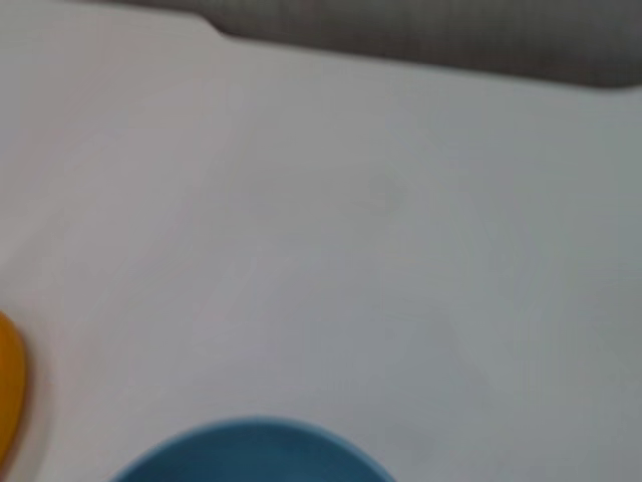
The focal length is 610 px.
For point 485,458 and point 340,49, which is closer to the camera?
point 485,458

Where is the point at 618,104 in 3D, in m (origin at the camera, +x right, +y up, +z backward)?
(0.204, 0.097, -0.432)

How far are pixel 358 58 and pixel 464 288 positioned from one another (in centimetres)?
24.0

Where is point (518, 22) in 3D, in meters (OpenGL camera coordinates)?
(0.142, 0.164, -0.458)

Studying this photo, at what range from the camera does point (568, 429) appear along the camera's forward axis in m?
0.297

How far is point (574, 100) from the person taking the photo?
0.440 m

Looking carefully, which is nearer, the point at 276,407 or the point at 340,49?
the point at 276,407

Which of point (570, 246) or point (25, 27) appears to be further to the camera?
point (25, 27)

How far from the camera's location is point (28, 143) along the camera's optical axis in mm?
489

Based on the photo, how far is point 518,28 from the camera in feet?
1.516

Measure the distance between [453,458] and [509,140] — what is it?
22.7 cm

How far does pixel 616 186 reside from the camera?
0.386m

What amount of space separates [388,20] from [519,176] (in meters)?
0.188

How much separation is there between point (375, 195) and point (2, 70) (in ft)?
1.255

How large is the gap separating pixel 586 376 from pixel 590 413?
0.020m

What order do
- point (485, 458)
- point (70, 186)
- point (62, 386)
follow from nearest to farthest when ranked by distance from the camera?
point (485, 458)
point (62, 386)
point (70, 186)

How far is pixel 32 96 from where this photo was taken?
528mm

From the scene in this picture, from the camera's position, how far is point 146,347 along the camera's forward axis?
356 mm

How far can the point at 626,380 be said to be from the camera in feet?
1.010

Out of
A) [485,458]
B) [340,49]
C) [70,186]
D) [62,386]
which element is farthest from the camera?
[340,49]

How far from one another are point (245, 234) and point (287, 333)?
8.4 cm

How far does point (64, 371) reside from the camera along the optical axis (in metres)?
0.354

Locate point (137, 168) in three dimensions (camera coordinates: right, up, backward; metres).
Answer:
(-0.142, 0.055, -0.455)
